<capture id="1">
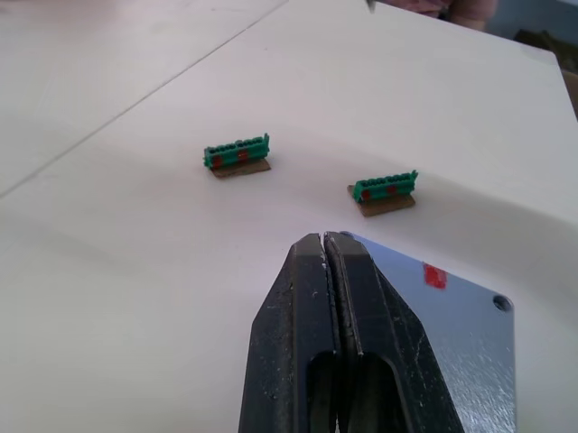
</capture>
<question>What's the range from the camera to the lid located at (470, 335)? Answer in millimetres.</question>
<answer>128</answer>
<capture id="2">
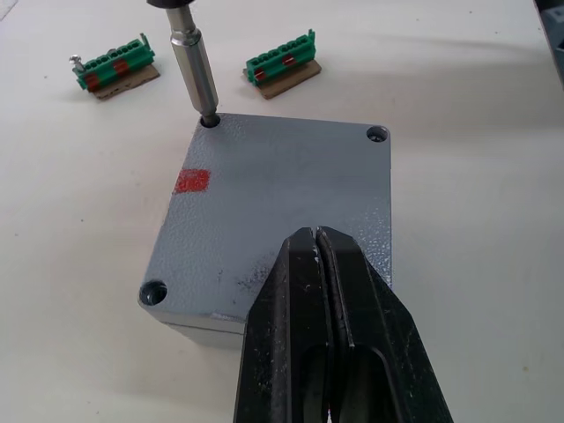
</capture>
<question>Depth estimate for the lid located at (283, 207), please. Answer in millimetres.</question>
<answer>113</answer>
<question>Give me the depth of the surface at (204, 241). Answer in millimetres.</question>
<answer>107</answer>
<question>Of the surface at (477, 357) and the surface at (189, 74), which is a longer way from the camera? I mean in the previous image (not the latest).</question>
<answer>surface at (189, 74)</answer>
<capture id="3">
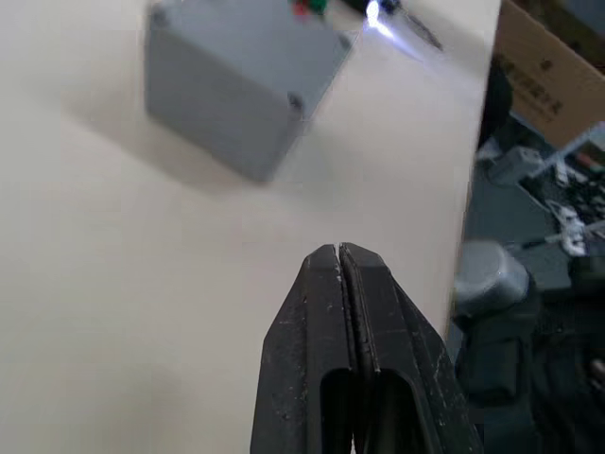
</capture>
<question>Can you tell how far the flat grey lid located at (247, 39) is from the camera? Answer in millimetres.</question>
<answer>168</answer>
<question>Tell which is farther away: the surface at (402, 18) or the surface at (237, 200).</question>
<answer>surface at (402, 18)</answer>
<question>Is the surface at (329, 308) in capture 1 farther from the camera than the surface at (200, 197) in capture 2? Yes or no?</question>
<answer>No.</answer>
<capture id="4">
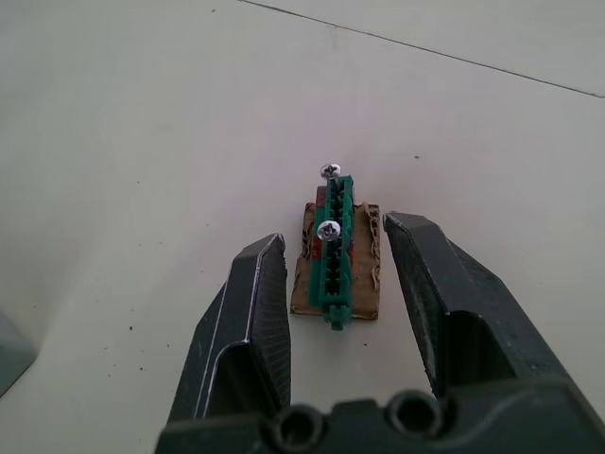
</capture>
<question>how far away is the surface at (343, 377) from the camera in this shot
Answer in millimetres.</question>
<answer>93</answer>
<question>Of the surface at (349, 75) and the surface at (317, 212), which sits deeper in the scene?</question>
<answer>surface at (349, 75)</answer>
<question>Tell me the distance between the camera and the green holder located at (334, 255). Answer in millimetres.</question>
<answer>100</answer>
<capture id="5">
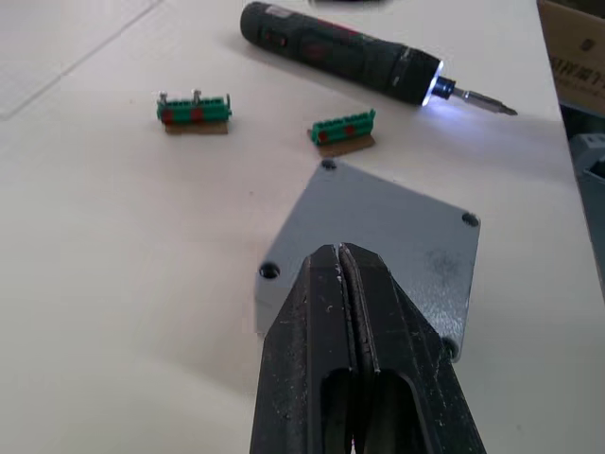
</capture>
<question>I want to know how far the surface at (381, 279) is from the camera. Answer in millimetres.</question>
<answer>74</answer>
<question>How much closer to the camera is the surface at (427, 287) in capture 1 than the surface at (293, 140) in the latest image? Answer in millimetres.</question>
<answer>119</answer>
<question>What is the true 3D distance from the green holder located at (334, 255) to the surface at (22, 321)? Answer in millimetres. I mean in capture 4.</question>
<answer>96</answer>
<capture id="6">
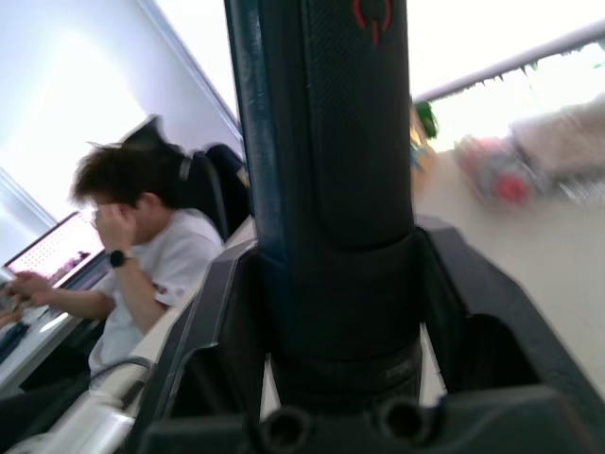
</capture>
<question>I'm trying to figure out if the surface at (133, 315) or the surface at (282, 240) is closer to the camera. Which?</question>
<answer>surface at (282, 240)</answer>
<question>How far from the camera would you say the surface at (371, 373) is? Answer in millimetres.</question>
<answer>78</answer>
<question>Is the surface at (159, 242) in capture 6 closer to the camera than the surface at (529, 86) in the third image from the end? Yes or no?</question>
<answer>No.</answer>
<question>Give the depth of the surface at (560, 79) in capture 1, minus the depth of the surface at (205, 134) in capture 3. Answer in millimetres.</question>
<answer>265</answer>
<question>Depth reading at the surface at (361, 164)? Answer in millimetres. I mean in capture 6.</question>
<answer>65</answer>
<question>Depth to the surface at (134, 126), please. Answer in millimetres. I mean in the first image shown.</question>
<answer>266</answer>
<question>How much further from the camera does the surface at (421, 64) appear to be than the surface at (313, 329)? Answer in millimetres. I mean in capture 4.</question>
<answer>54</answer>
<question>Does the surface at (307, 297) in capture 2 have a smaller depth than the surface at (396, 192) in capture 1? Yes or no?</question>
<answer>Yes.</answer>
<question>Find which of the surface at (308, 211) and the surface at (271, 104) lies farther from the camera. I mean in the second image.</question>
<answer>surface at (271, 104)</answer>
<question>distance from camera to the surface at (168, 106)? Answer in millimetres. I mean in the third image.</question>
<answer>181</answer>
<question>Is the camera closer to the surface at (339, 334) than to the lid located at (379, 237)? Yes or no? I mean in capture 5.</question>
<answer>Yes.</answer>
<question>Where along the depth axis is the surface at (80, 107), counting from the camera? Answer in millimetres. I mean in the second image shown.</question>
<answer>211</answer>
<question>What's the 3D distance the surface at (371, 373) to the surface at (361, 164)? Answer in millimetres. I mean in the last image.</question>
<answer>45</answer>
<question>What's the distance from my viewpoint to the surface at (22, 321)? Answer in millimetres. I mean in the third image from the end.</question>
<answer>110</answer>
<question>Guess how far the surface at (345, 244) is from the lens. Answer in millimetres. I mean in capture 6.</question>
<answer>69</answer>
